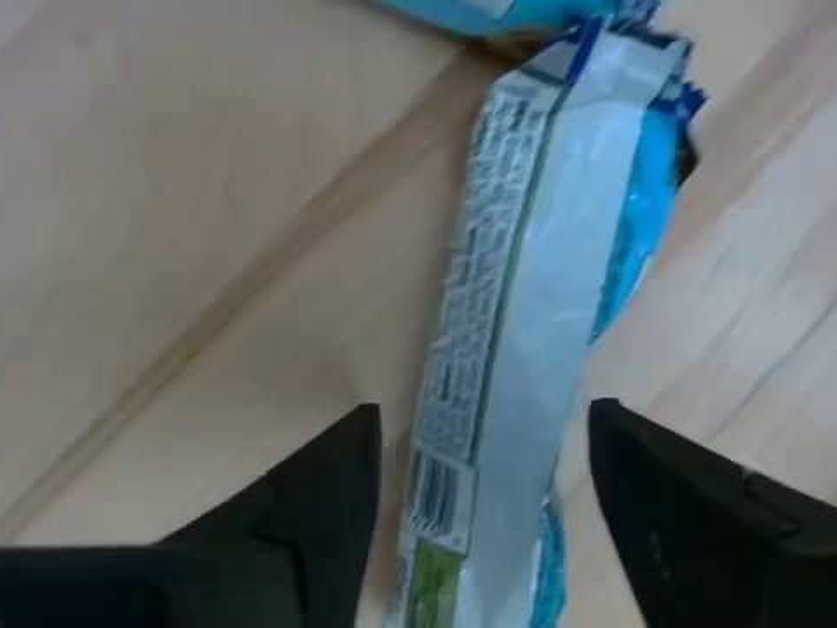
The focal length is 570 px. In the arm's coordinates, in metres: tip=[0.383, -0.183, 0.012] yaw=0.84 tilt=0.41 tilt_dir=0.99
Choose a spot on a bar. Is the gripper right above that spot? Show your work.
Bar: pixel (537, 332)
Where the gripper would land: (480, 418)
Gap right in the picture ≈ 0.005 m
Gap up in the picture ≈ 0.020 m
Picture right, in the arm's axes = (cos(yaw), sin(yaw)) = (cos(0.84), sin(0.84)) = (0.667, 0.745)
Picture up, in the arm's axes = (-sin(yaw), cos(yaw)) = (-0.745, 0.667)
Move = gap right × picture right + gap up × picture up = 0.005 × (0.667, 0.745) + 0.020 × (-0.745, 0.667) = (-0.012, 0.017) m
New position = tip + move = (0.383, -0.183) + (-0.012, 0.017) = (0.371, -0.166) m
Distance to move = √((-0.012)² + 0.017²) = 0.021 m
Lined up (within 0.02 m)? 0.021 ≥ 0.02, so no
